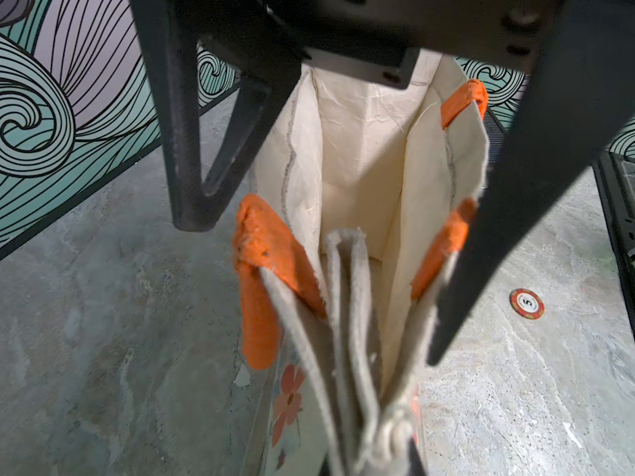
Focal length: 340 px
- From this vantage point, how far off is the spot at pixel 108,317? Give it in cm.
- The distance from the camera to the spot at pixel 108,317 is 39.0 cm.
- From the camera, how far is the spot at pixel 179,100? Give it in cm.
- In camera coordinates, the spot at pixel 179,100 has a depth of 10.0 cm.
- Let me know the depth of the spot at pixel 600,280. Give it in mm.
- From where the picture was taken, the spot at pixel 600,280 is about 395 mm away.
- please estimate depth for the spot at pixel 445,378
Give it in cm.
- Measured from the camera, the spot at pixel 445,378 is 33.0 cm away.
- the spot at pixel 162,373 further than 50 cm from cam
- No
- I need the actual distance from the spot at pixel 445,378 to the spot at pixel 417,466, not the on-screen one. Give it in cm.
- The actual distance between the spot at pixel 445,378 and the spot at pixel 417,466 is close to 29.5 cm.
